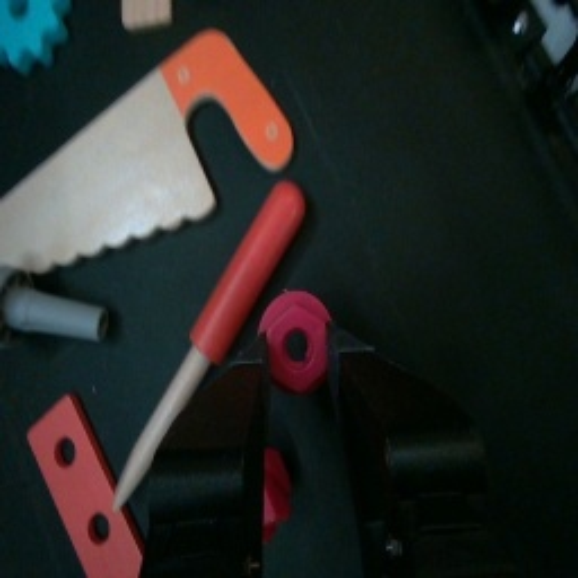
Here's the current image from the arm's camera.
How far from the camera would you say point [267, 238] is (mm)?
Approximately 145 millimetres.
